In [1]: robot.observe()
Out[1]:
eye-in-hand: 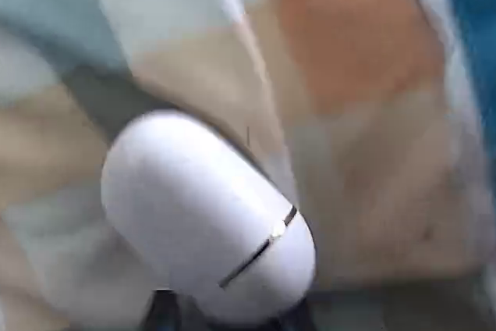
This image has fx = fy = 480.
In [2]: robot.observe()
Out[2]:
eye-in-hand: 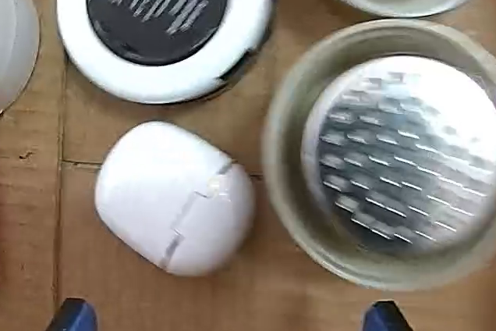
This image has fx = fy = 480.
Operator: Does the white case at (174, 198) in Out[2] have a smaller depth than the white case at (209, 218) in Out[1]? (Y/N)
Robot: N.
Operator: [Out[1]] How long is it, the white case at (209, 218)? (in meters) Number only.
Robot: 0.050
